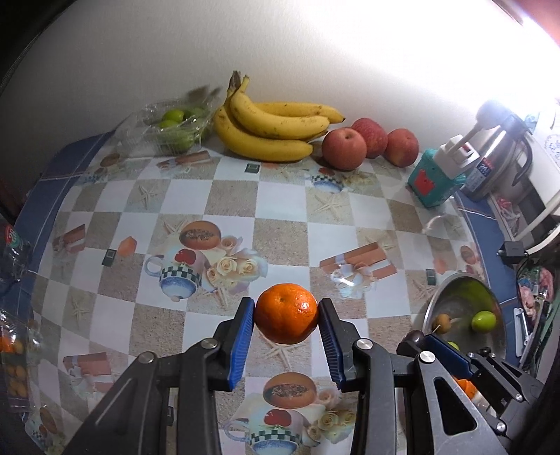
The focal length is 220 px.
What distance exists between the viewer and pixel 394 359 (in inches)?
2.72

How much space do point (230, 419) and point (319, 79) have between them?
1.743 ft

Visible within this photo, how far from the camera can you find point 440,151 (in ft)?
0.80

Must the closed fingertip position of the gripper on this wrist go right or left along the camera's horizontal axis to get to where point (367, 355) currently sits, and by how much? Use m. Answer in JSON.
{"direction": "right", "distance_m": 0.031}

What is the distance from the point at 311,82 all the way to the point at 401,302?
407 mm

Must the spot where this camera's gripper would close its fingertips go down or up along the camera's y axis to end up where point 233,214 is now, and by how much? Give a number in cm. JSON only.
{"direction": "up", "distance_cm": 7.5}

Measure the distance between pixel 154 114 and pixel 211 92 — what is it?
5.20 inches

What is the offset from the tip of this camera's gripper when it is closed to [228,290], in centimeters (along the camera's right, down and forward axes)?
(-5.9, 1.3, 9.3)

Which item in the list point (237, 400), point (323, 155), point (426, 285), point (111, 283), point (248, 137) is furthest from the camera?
point (323, 155)

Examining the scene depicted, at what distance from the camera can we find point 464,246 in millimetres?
300

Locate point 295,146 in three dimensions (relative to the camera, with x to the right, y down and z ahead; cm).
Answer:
(1.8, -15.5, 30.8)

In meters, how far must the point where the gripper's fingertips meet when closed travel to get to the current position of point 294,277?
0.11

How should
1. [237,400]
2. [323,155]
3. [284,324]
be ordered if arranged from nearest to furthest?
[284,324] → [237,400] → [323,155]

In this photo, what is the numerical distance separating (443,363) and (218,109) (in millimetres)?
434

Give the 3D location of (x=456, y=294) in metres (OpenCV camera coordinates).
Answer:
(0.263, 0.073, 0.243)

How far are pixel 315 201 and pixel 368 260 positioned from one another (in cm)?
10.8

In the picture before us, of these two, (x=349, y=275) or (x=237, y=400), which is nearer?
(x=237, y=400)

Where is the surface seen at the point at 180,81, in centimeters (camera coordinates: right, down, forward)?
(-21.1, -33.9, 30.4)

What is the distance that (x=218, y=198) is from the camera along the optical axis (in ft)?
0.91

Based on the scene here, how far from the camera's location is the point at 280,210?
28.0 cm

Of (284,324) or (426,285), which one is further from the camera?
(426,285)

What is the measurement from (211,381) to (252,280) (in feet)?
0.56

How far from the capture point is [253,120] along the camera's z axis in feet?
0.92

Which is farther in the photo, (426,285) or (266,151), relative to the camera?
(266,151)

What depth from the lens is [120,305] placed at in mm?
193

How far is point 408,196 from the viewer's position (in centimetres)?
33.5

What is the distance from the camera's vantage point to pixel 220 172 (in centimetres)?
30.1
